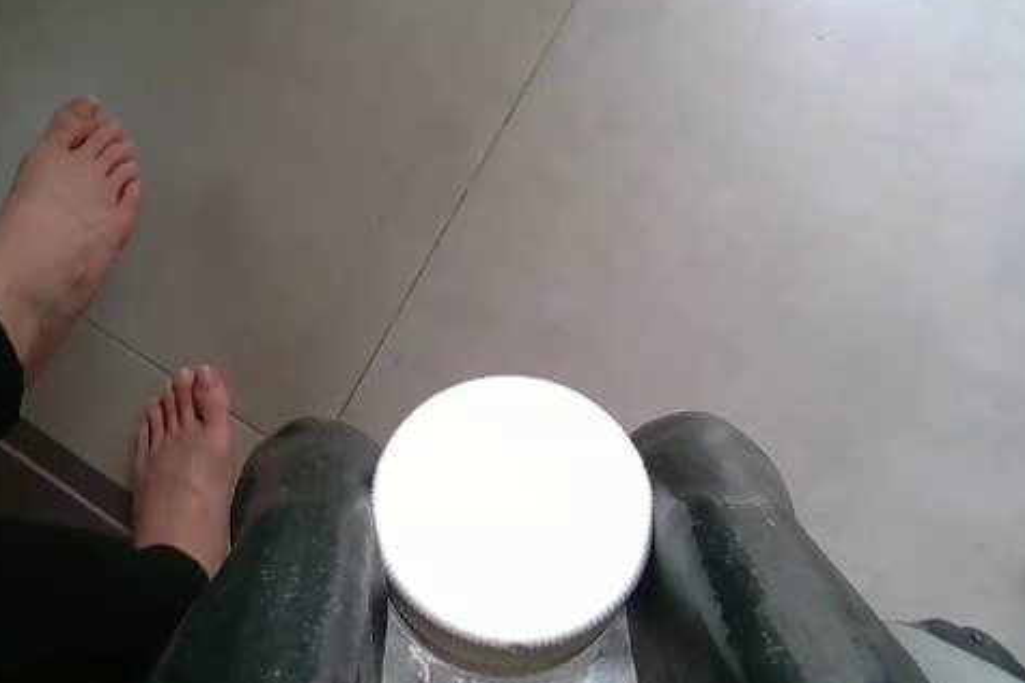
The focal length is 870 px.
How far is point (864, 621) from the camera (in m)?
0.06
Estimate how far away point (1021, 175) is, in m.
0.57
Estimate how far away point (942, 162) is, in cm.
58.2
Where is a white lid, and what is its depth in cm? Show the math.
Location: (511, 488)
Endpoints: (375, 513), (651, 513)
Size in pixels = 651 − 375 = 276 px
Physical size ≈ 2.6 cm
Distance from the camera = focal length × physical size ÷ size in pixels = 870 × 2.6 ÷ 276 = 8.2 cm
